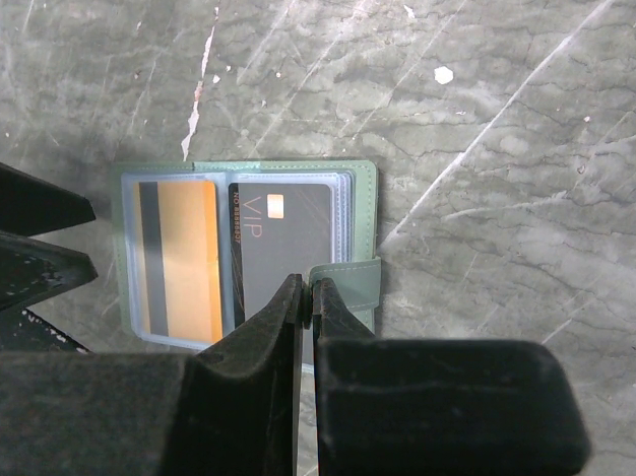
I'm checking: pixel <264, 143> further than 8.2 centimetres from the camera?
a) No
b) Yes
b)
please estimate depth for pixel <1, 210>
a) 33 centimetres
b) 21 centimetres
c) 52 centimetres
b)
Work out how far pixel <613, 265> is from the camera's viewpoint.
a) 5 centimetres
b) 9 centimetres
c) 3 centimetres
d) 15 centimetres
d)
